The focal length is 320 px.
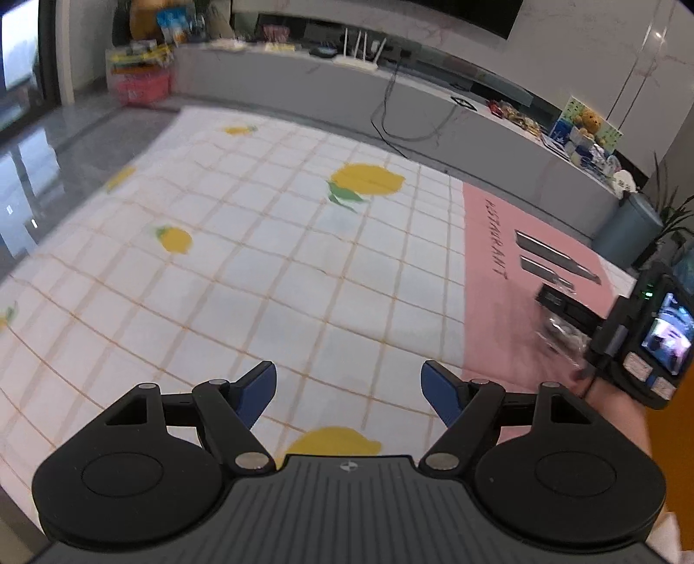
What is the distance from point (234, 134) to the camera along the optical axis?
15.50 inches

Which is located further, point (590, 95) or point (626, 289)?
point (590, 95)

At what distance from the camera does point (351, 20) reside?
113.7 cm

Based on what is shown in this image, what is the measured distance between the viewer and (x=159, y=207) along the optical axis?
280 millimetres

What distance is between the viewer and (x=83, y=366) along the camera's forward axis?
17.1 cm

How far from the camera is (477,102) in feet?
4.23

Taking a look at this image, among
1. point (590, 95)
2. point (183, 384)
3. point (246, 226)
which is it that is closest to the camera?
point (183, 384)

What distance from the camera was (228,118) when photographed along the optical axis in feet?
1.39

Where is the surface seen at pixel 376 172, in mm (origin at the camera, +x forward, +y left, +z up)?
(398, -36, 151)

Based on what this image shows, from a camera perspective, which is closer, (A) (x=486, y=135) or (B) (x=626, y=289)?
(B) (x=626, y=289)

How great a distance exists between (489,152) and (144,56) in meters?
1.72

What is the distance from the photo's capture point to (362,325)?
0.25 meters

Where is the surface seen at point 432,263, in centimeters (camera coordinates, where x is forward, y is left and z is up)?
(31.7, -8.4, 2.7)

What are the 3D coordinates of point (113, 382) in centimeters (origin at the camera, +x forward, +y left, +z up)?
(17.4, 16.2, -6.4)

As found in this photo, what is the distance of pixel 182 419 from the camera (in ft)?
0.27

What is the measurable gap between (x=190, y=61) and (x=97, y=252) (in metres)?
1.57

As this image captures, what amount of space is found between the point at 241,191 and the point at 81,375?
0.24 metres

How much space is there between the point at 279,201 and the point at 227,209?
55mm

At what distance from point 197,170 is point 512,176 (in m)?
1.38

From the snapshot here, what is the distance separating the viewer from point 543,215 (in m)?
1.34

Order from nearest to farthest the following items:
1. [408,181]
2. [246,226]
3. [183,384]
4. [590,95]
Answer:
1. [183,384]
2. [246,226]
3. [408,181]
4. [590,95]

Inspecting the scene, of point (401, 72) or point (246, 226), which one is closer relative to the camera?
point (246, 226)

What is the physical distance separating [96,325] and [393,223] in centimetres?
30.0
